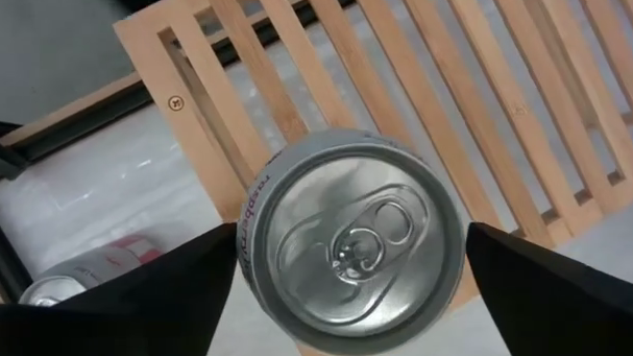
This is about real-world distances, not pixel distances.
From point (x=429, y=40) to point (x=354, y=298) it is 18.1 cm.
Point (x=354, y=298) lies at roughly 8.3 cm from the camera.
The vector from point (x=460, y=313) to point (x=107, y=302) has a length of 41.4 cm.
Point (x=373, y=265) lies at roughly 8.3 cm from the camera.
